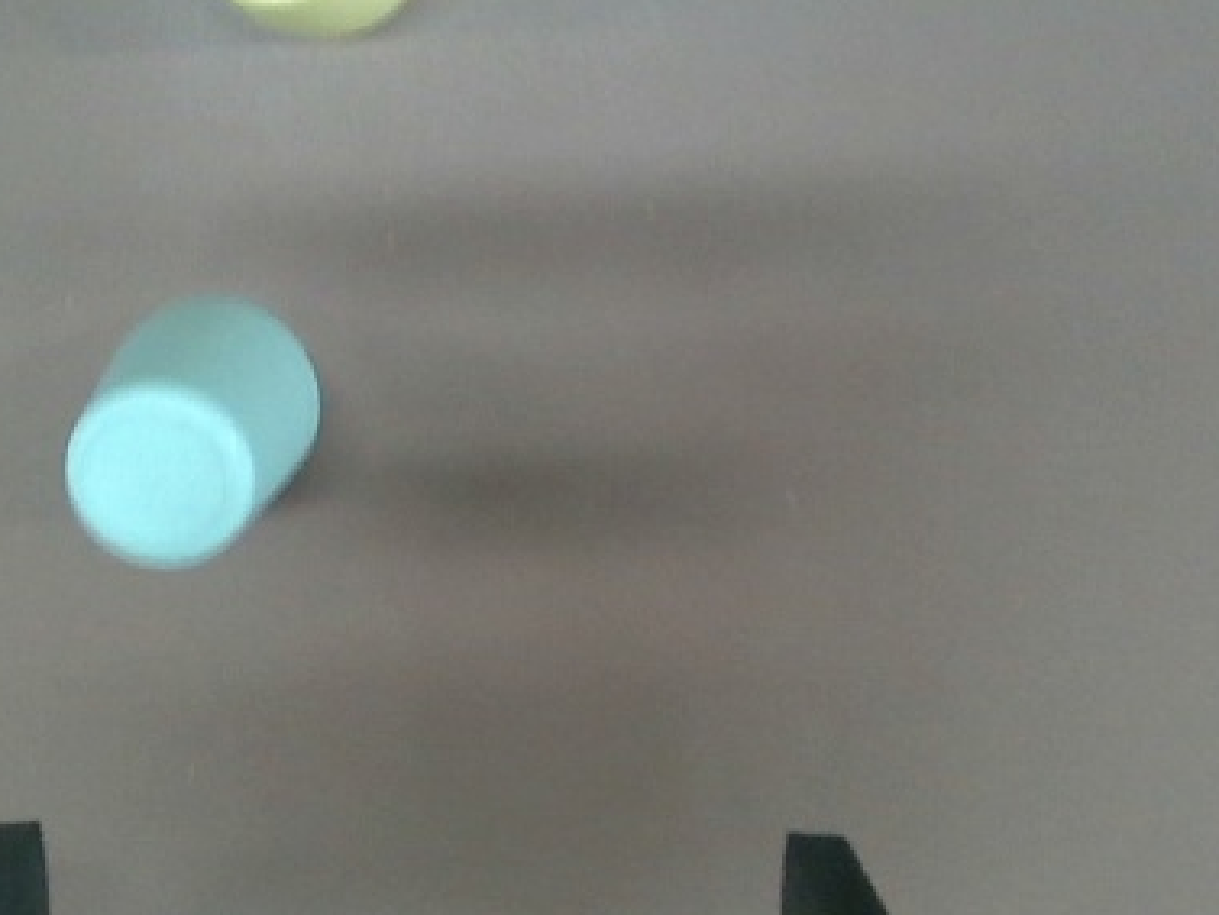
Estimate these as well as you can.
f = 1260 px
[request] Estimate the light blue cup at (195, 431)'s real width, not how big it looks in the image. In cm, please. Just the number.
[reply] 6.2
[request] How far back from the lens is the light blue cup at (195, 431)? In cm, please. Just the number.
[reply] 36.0
